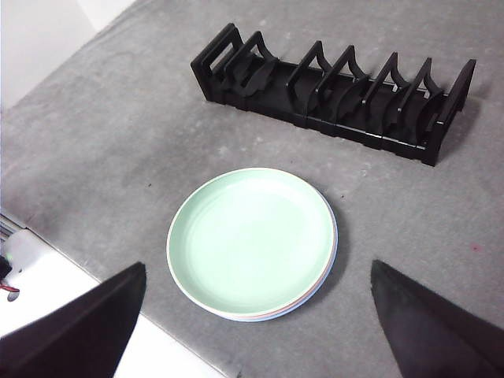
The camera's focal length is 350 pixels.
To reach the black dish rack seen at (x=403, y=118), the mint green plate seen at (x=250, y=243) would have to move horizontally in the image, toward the right.
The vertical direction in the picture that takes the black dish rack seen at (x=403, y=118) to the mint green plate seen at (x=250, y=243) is down.
